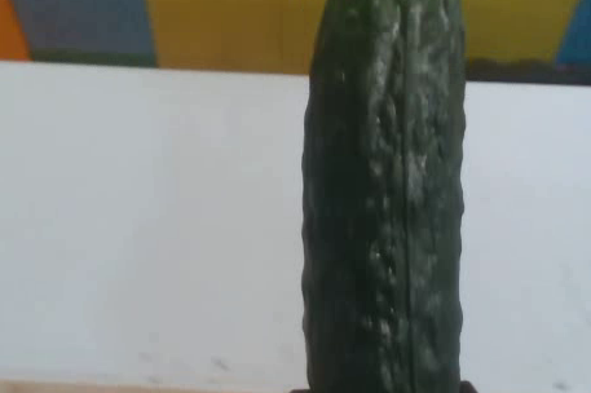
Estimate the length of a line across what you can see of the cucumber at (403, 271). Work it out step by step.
True span ≈ 3.0 cm
Endpoints: (305, 271), (458, 272)
Span in the image = √((458 - 305)² + (272 - 271)²) = 153 px
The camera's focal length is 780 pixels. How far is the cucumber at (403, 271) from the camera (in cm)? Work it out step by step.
Depth = focal length · true span / span in the image = 780 · 3.0 / 153 = 15.3 cm
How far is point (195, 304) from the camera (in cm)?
49.2
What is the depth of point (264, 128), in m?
0.574
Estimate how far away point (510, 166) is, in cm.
55.0
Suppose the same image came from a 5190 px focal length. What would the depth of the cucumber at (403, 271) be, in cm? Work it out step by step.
Depth = focal length · true span / span in the image = 5190 · 3.0 / 153 = 101.8 cm
